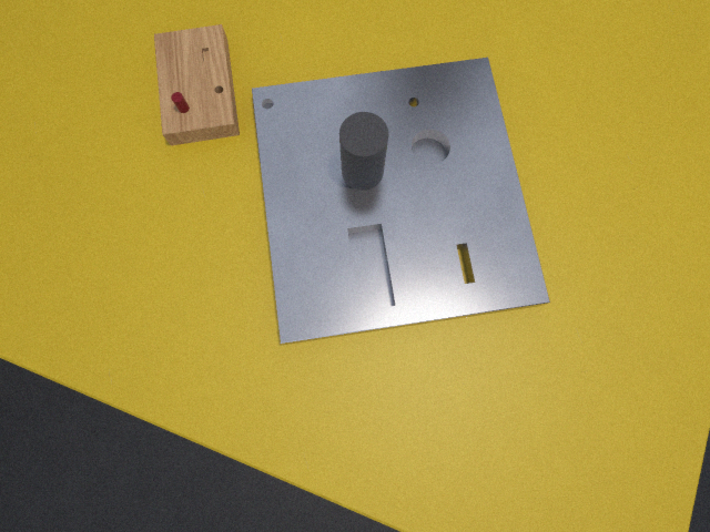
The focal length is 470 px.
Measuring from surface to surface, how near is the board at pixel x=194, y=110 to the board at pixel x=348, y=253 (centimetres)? 1.6
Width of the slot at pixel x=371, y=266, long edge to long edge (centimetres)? 2.5
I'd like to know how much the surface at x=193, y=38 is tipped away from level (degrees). 0
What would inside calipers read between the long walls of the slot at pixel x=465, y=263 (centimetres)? 0.8
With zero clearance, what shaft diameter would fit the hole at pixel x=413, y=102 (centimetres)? 0.8
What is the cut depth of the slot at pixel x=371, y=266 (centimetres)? 1.3
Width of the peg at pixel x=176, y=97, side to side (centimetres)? 0.9
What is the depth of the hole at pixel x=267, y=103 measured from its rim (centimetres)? 0.6
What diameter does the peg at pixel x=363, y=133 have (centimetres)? 3.2
